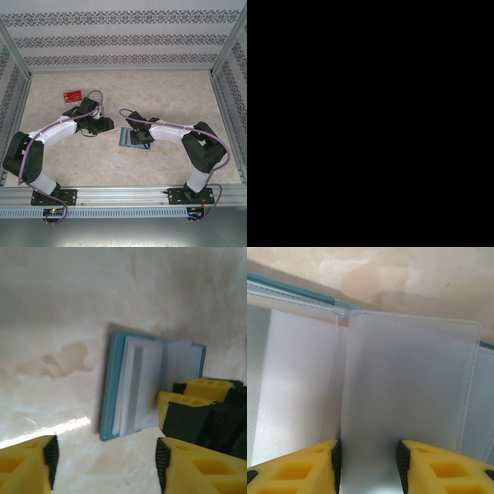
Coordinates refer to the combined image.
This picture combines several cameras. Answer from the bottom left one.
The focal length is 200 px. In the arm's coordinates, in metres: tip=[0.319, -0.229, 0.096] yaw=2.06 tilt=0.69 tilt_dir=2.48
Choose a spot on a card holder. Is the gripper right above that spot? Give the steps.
Card holder: pixel (150, 386)
Spot straight below the gripper: (43, 399)
Error right in the image ≈ 0.111 m
Error up in the image ≈ -0.004 m
Image right, in the arm's axes = (cos(yaw), sin(yaw)) = (cos(2.06), sin(2.06)) = (-0.470, 0.883)
Image up, in the arm's axes = (-sin(yaw), cos(yaw)) = (-0.883, -0.470)
Move = error right * image right + error up * image up = 0.111 * (-0.470, 0.883) + (-0.004) * (-0.883, -0.470) = (-0.049, 0.100) m
Goal = tip + move = (0.319, -0.229) + (-0.049, 0.100) = (0.270, -0.129) m
Length of the move = sqrt((-0.049)^2 + 0.100^2) = 0.111 m
Lined up (within 0.02 m)? 0.111 >= 0.02, so no
